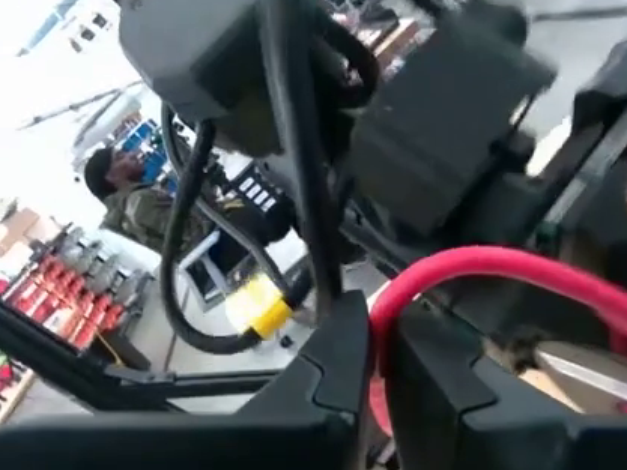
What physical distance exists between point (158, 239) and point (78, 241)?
9.098 ft

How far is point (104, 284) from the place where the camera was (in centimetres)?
456.2

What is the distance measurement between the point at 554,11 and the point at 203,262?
8.606 ft

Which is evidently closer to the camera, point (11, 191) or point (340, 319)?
point (340, 319)

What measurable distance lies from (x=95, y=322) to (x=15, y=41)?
98.28 inches

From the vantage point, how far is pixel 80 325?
410.7 centimetres

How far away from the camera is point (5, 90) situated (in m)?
4.274

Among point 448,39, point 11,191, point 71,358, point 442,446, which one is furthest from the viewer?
point 11,191

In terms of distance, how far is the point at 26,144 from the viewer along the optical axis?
14.501 feet

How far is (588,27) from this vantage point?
250.6cm

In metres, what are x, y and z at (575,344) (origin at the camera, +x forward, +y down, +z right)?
(0.141, 0.032, 0.077)

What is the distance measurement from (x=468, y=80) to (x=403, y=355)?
0.245ft

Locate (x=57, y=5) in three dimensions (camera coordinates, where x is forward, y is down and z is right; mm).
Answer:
(4283, -2022, -2241)

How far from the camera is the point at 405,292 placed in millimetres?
92

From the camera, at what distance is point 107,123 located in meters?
4.624

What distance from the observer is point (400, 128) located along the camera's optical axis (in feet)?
0.407

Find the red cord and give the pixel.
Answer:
[397, 301]

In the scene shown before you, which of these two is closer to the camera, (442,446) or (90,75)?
(442,446)
